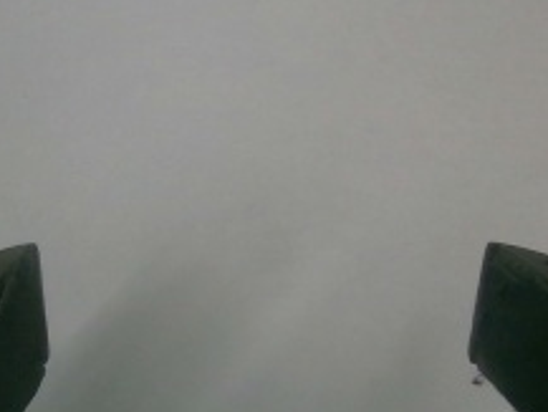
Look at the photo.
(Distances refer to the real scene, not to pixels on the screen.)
distance from pixel <167, 377> to pixel <476, 254> is roughly 10.0 centimeters
Pixel <417, 155> lies at roughly 18.0 centimeters from the camera.
Measured point to point, pixel <337, 334> and pixel <165, 281> are 4.9 centimeters apart.
A straight line from pixel <372, 291> to pixel <200, 302> would be 5.0 centimeters long.
From the viewpoint of this photo, pixel <372, 291> is 15.9 centimeters away.
